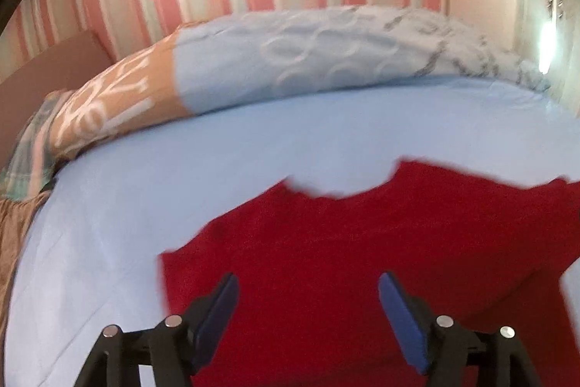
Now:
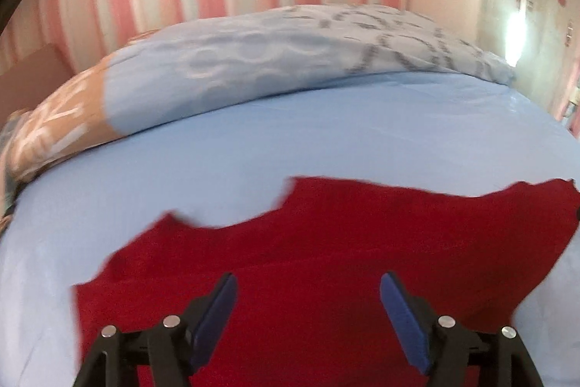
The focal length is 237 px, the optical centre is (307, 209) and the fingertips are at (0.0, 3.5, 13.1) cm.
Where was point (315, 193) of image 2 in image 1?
[421, 171]
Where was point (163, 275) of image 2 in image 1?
[276, 242]
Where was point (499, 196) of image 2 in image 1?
[545, 189]
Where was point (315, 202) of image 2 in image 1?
[419, 179]
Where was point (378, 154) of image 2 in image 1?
[454, 146]
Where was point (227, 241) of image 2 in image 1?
[344, 210]
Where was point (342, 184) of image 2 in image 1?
[440, 166]
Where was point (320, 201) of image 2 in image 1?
[423, 179]
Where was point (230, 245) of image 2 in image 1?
[346, 213]
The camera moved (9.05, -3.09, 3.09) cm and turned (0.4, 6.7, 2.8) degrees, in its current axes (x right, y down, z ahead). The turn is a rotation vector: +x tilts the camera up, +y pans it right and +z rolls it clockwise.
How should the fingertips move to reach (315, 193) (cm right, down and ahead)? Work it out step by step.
In image 1: (421, 171)
Lens distortion: too large to triangulate
Estimated depth ≈ 23.6 cm
Right of the camera = (x - centre x) × depth / focal length = (315 - 307) × 23.6 / 237 = 0.8 cm
Down from the camera = (y - centre y) × depth / focal length = (193 - 209) × 23.6 / 237 = -1.6 cm
From the fingertips = (right, down, depth) - fingertips = (0.8, -1.6, 23.6) - (0.0, 3.5, 13.1) = (0.8, -5.1, 10.5) cm
Is that point where the fingertips would close? no
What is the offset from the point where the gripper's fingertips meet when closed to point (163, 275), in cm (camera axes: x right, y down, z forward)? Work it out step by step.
In image 1: (276, 242)
Lens distortion: too large to triangulate
Estimated depth ≈ 19.1 cm
Right of the camera ≈ -13.9 cm
Down from the camera ≈ 6.3 cm
From the fingertips = (right, down, depth) - fingertips = (-13.9, 6.3, 19.1) - (0.0, 3.5, 13.1) = (-13.9, 2.8, 6.0) cm
Is that point where the fingertips would close? no
